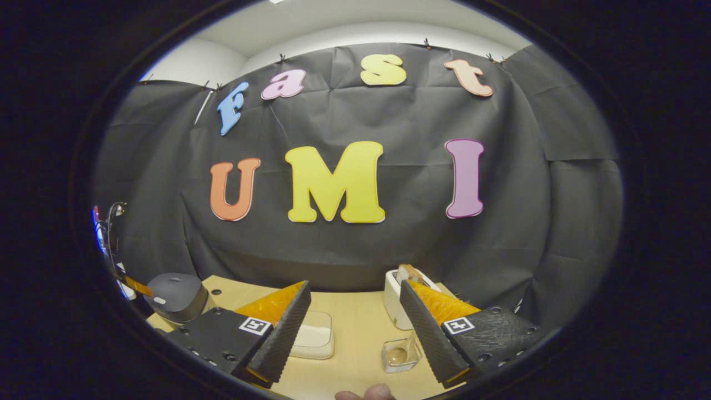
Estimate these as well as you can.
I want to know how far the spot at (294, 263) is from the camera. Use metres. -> Around 0.670 metres.
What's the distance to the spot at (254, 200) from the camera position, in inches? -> Around 26.5 inches.
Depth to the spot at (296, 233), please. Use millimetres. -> Around 652 millimetres.
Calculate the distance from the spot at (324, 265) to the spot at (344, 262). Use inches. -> Around 3.0 inches.
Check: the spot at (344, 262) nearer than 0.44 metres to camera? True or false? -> False.
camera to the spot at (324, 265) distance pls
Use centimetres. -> Around 65.3 centimetres.
